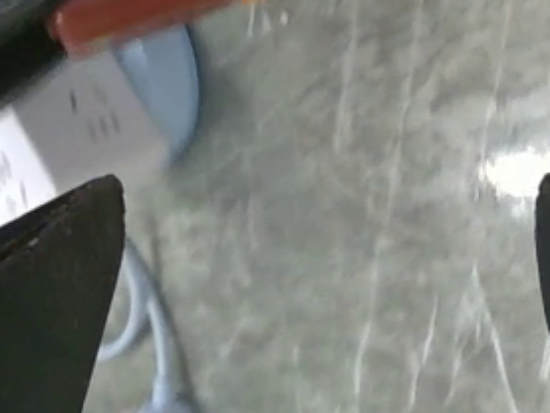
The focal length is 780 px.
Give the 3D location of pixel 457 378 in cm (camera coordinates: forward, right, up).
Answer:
(32.1, 7.5, -6.9)

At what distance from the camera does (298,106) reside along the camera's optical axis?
0.33 metres

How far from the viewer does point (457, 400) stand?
1.067 ft

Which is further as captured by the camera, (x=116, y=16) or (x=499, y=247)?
(x=499, y=247)

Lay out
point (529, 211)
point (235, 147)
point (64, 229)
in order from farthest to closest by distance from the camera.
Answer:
point (235, 147), point (529, 211), point (64, 229)

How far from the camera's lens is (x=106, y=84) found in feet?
1.10

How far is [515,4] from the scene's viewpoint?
250 millimetres

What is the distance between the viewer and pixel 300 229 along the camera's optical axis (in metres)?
0.35

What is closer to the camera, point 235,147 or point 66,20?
point 66,20

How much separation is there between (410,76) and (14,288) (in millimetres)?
205

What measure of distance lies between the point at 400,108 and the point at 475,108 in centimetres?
3.3

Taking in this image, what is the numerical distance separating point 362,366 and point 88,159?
0.488ft

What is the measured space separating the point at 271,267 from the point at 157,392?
0.389ft

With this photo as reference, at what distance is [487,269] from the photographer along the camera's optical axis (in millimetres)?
293

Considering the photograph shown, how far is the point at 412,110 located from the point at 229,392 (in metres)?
0.21

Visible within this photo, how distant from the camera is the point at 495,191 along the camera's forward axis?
0.28 metres

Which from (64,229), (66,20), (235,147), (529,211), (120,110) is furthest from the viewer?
(235,147)

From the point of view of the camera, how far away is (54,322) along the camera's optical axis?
0.13 metres

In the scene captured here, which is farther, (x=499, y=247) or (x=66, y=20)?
(x=499, y=247)

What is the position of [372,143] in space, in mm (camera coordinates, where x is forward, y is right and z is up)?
(311, 39, 25)

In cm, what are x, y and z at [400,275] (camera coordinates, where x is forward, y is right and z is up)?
(32.4, 5.2, -2.8)

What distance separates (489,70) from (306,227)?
120 millimetres

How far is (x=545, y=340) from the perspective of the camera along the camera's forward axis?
0.29 m
